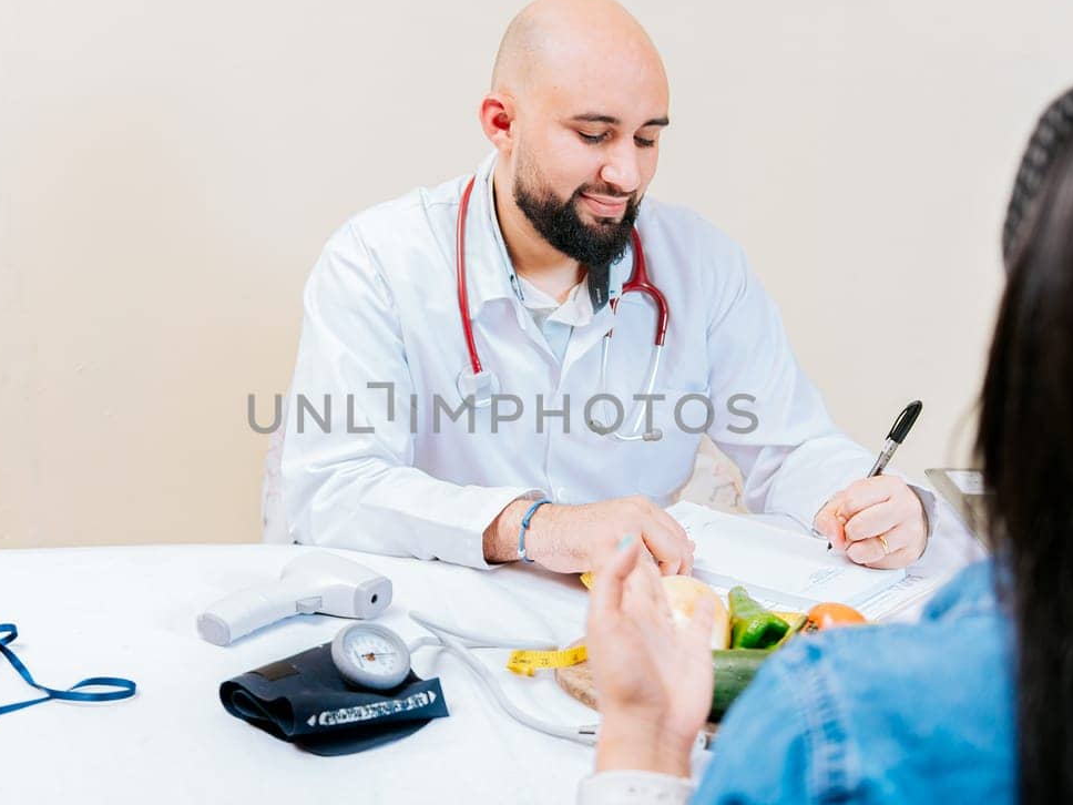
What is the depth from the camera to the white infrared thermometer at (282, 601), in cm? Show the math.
Edge pixels: (197, 619), (391, 582)
Physical size across the line of sight: about 22.4 cm
Size in the image = sqrt((391 - 197)^2 + (619 - 582)^2) = 197 px
Focal length: about 1280 px
Depth = focal length * physical size / size in the image = 1280 * 22.4 / 197 = 145.5 cm
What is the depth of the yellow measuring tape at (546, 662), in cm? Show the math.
Edge pixels: (506, 664), (586, 659)
Physical size across the line of sight: about 8.4 cm
Size in the image = sqrt((586 - 506)^2 + (664 - 659)^2) = 80 px
Depth = focal length * physical size / size in the image = 1280 * 8.4 / 80 = 134.4 cm
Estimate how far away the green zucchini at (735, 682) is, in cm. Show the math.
Edge pixels: (758, 649), (710, 722)
Physical size across the line of sight: about 8.0 cm
Size in the image = sqrt((758 - 710)^2 + (722 - 649)^2) = 87 px
Depth = focal length * physical size / size in the image = 1280 * 8.0 / 87 = 117.7 cm
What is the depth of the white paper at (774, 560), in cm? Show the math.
Edge pixels: (670, 513), (912, 584)
Physical size across the line of sight: about 31.3 cm
Size in the image = sqrt((912 - 670)^2 + (584 - 513)^2) = 252 px
Depth = focal length * physical size / size in the image = 1280 * 31.3 / 252 = 159.0 cm
